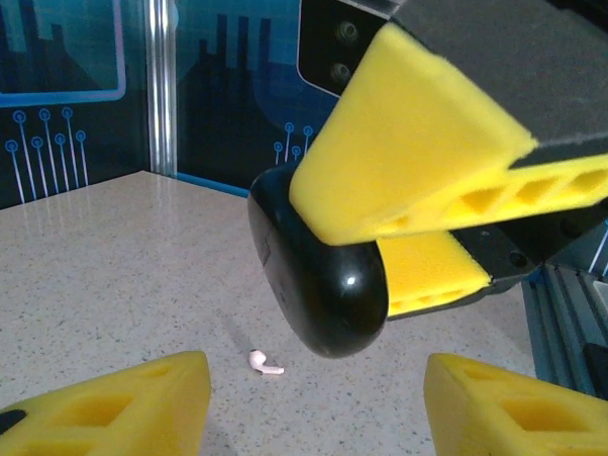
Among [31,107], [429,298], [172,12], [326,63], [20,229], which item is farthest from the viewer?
[172,12]

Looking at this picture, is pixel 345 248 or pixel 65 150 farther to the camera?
pixel 65 150

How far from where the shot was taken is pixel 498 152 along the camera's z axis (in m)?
0.06

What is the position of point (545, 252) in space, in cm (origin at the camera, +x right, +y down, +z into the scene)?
(7.9, 0.8, 12.7)

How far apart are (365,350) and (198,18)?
25.36 inches

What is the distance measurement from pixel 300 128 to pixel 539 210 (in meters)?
0.64

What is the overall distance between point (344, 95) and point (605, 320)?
55.0 cm

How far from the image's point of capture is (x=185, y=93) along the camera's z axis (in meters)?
0.77

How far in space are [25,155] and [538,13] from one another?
689mm

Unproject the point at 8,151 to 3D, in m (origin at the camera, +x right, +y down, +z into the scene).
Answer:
(-0.419, -0.109, 0.560)

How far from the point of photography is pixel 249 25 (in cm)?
67.2

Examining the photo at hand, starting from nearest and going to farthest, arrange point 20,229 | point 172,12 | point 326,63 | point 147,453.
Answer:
point 147,453, point 326,63, point 20,229, point 172,12

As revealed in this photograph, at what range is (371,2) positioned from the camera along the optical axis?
0.14m

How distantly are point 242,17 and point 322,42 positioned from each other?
1.979ft

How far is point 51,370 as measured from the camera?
31.3cm

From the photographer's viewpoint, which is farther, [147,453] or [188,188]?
[188,188]

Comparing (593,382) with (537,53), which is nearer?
(537,53)

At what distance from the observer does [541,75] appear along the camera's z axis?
64 mm

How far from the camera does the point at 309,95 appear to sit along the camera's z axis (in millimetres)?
670

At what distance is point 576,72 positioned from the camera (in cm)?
6.5

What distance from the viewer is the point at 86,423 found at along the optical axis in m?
0.07

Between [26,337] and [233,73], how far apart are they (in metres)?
0.54

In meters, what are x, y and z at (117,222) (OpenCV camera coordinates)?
(-0.268, -0.007, 0.569)
